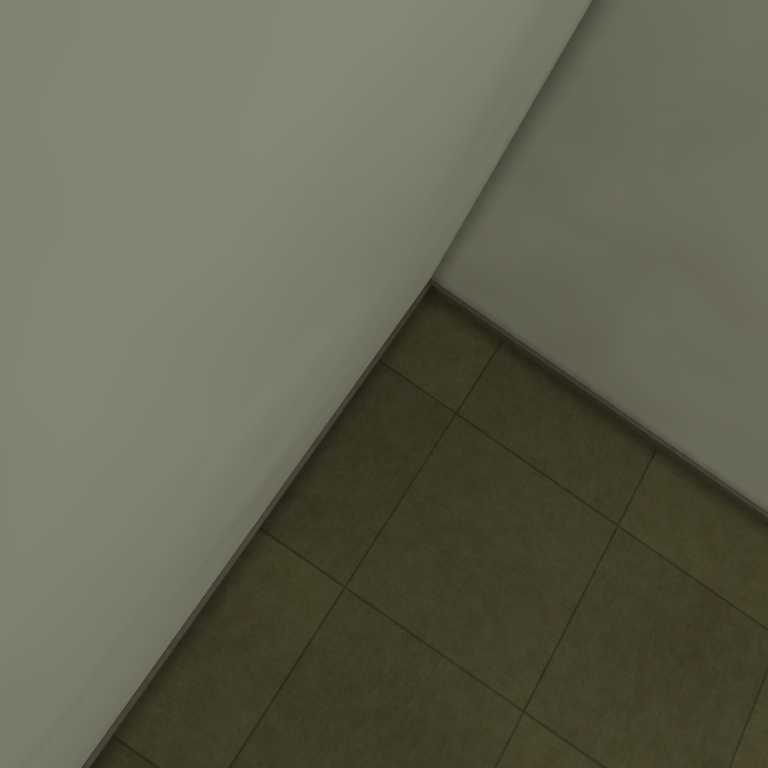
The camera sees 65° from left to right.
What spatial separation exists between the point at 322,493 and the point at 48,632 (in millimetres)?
1164

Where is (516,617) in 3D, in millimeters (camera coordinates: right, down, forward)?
(315, 556, 1433)

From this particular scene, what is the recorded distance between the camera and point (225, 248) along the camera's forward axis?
17.8cm

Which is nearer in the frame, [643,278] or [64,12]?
[64,12]

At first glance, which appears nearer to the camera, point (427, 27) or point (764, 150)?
point (427, 27)

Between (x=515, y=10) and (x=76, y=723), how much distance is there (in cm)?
73.2

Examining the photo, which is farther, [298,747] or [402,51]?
[298,747]

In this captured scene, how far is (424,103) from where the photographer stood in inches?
11.40

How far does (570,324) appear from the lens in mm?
1370

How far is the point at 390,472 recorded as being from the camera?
1.468 meters

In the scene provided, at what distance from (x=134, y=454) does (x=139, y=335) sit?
0.078 metres

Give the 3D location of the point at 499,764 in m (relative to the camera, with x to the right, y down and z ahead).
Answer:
(0.259, 0.852, 1.349)

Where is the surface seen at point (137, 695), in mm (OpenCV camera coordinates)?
(-502, 634, 1226)

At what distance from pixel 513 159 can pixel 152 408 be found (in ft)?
3.220

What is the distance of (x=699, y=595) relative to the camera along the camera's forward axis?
4.992 feet

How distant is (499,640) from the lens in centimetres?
141.4

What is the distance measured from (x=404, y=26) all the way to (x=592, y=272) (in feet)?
3.494

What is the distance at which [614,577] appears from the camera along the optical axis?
149.6 cm

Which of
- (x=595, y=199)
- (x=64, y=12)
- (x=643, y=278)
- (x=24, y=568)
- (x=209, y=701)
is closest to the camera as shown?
(x=64, y=12)

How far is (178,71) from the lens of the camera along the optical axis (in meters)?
0.107

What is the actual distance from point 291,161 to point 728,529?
1.737 m

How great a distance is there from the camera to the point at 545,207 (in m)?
1.104

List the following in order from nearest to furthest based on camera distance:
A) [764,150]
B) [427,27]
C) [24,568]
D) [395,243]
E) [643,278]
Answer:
[24,568]
[427,27]
[395,243]
[764,150]
[643,278]
